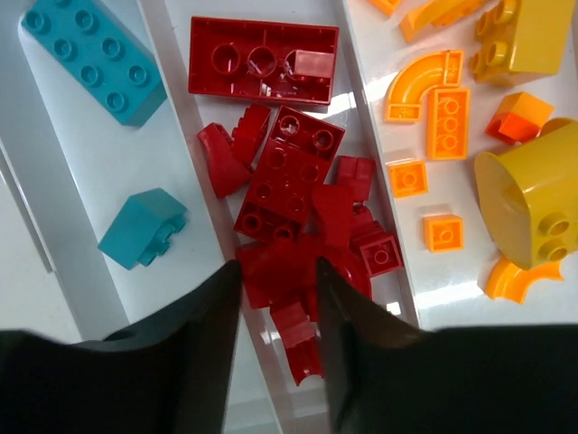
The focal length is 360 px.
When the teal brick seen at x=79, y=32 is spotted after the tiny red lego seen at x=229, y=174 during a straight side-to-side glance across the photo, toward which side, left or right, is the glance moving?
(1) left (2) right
1
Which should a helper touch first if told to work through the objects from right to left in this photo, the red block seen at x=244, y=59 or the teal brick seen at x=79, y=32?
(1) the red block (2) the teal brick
1
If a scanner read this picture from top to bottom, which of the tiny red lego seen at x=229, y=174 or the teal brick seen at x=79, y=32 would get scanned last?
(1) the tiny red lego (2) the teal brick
1
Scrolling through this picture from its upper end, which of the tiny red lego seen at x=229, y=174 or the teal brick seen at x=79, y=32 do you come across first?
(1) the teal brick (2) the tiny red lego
1
